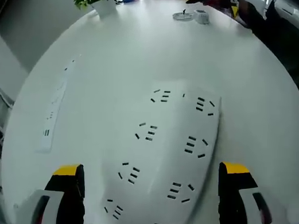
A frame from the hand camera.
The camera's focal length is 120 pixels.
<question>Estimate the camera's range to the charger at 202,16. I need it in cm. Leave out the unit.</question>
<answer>25.0</answer>
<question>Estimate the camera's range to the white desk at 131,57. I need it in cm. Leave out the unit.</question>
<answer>23.3</answer>
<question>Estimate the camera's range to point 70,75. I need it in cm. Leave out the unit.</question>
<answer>25.9</answer>
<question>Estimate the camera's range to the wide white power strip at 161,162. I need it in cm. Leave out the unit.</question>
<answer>10.2</answer>
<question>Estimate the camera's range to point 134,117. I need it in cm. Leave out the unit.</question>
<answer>14.7</answer>
